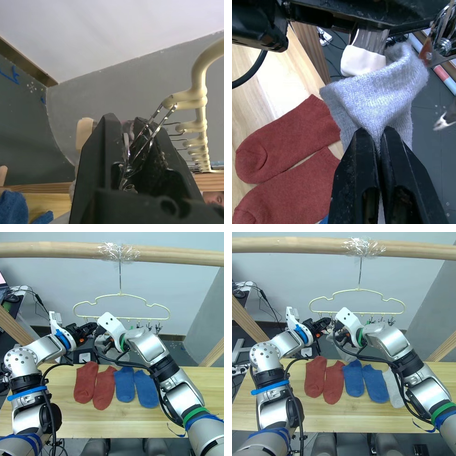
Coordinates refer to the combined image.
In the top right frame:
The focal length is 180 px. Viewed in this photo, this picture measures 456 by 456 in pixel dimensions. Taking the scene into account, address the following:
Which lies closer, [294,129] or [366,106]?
[366,106]

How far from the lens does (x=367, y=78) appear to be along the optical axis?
0.281ft

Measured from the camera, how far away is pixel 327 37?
3.970 ft

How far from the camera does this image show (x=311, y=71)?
1.136 ft

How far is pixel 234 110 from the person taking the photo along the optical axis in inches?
12.80

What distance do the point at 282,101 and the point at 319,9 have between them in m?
0.252

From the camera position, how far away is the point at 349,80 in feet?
0.289

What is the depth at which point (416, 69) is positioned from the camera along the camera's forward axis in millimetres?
93

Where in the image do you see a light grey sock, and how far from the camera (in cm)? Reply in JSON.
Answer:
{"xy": [379, 100], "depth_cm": 8.9}

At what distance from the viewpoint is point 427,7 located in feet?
0.285

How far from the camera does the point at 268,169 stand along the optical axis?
0.866ft

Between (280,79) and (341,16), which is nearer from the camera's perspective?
(341,16)

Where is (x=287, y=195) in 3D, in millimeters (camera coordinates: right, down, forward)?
(-74, 110, 249)

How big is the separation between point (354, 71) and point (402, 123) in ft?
0.128

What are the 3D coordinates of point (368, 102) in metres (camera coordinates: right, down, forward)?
(0.012, -0.005, 0.088)

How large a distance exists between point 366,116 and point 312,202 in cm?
19.9

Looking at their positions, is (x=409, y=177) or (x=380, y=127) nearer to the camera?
(x=409, y=177)

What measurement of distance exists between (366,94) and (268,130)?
0.795 ft
